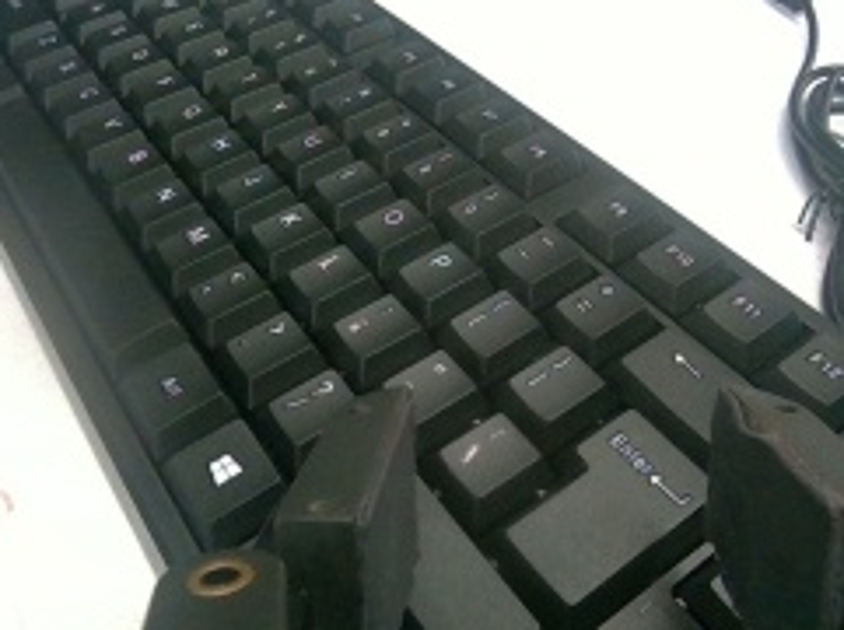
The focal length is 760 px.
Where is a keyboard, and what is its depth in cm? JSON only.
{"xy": [302, 225], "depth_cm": 17.0}
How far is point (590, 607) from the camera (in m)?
0.118
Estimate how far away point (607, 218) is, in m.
0.166
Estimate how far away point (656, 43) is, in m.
0.257
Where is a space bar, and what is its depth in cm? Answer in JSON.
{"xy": [117, 306], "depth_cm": 16.0}
